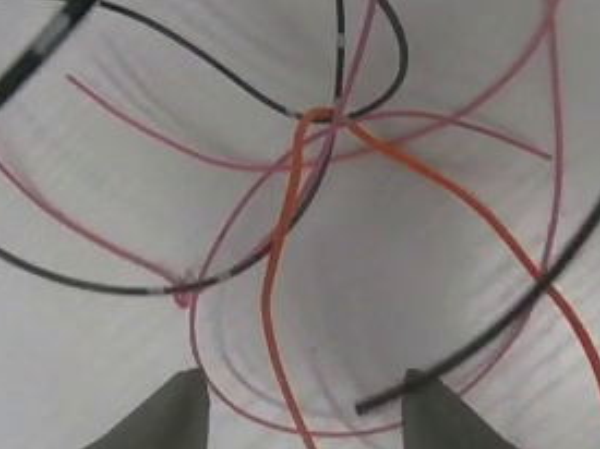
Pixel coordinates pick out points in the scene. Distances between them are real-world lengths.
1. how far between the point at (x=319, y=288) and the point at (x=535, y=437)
approx 61mm
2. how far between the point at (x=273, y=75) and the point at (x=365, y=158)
approx 27mm
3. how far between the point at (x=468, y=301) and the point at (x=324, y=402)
approx 41mm
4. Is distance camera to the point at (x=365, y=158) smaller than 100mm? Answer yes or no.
no
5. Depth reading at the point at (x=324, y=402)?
I'd say 198mm.
